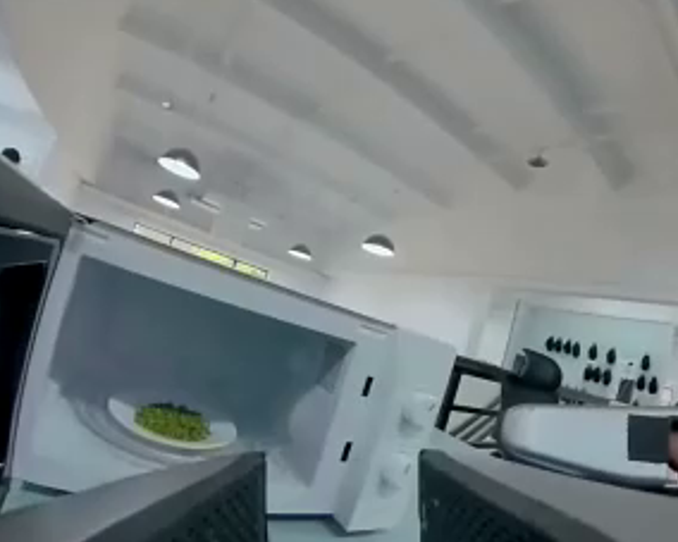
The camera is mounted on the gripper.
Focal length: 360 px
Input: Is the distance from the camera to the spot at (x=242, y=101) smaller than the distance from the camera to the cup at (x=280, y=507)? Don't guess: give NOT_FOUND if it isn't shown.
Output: NOT_FOUND
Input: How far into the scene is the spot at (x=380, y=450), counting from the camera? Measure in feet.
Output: The spot at (x=380, y=450) sits about 1.2 feet away.
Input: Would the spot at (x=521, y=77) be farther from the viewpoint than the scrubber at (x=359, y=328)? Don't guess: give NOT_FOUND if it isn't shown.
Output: NOT_FOUND
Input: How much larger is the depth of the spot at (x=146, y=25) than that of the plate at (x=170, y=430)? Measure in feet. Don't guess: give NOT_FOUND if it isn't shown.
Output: Just about 9.7 feet.
